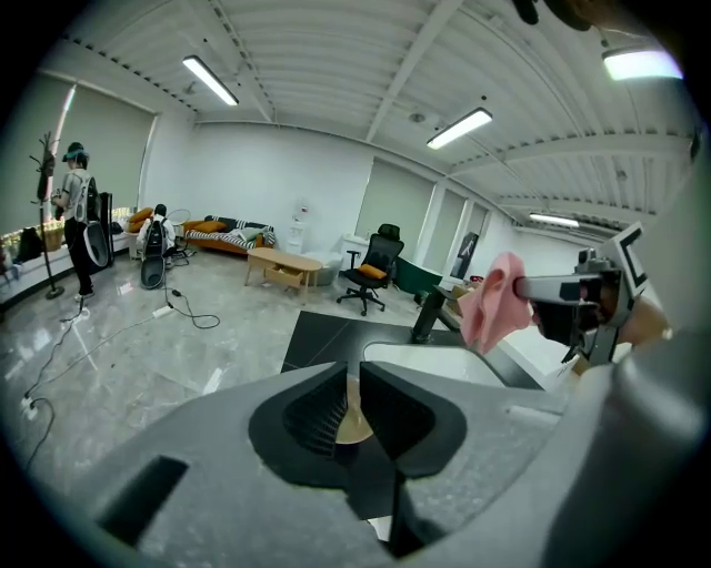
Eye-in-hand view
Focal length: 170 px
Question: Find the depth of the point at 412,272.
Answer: I'd estimate 320.7 centimetres.

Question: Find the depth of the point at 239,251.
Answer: I'd estimate 253.9 centimetres.

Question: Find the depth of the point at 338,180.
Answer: I'd estimate 298.4 centimetres.

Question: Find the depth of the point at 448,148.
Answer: I'd estimate 233.9 centimetres.

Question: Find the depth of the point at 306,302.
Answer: I'd estimate 199.4 centimetres.

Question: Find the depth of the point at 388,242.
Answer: I'd estimate 230.3 centimetres.

